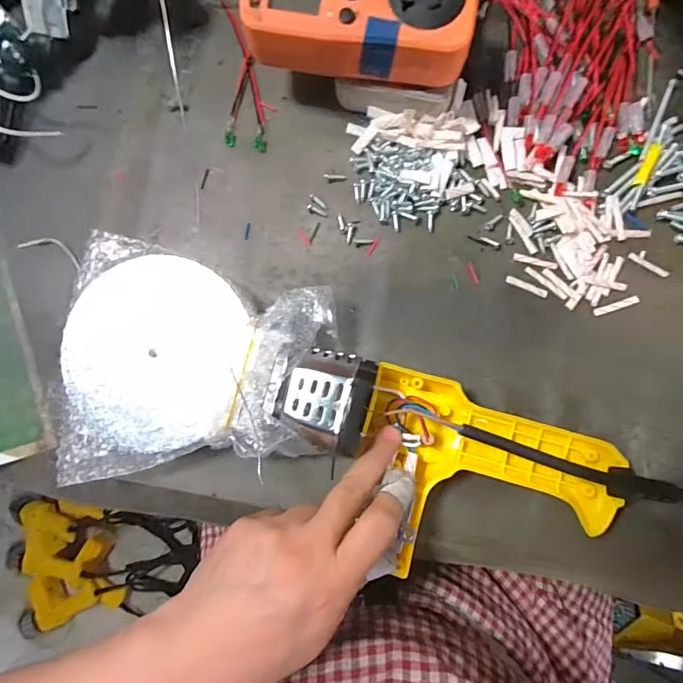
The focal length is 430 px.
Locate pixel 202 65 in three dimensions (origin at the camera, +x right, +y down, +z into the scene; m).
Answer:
(-0.097, -0.192, 0.309)

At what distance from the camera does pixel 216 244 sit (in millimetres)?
295

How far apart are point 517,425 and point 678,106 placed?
244mm

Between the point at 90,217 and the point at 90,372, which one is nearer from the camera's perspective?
the point at 90,372

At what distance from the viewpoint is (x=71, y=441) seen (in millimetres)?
258

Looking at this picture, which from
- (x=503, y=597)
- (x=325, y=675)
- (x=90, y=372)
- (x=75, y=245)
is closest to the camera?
(x=325, y=675)

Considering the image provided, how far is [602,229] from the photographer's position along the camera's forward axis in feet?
0.921

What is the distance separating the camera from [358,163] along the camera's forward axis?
29.4cm

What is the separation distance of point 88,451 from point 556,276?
31.3 cm

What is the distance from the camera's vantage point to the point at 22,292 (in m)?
0.295

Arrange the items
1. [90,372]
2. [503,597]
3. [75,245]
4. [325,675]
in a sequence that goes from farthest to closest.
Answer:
[503,597], [75,245], [90,372], [325,675]

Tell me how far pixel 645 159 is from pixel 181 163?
0.310 meters

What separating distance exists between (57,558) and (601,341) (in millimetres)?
1145

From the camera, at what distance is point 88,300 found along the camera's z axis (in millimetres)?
273

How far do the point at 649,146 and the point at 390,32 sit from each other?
18.7 centimetres

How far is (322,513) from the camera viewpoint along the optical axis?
0.219 meters

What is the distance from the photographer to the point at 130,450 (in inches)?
9.88

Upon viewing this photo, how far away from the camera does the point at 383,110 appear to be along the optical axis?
0.284 metres

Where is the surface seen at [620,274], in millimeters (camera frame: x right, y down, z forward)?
(184, -43, 280)

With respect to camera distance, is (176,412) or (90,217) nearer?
(176,412)

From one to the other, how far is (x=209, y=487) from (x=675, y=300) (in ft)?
1.075

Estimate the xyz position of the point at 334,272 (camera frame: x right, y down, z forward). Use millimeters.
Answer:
(-4, -46, 290)

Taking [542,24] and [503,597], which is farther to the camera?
[503,597]
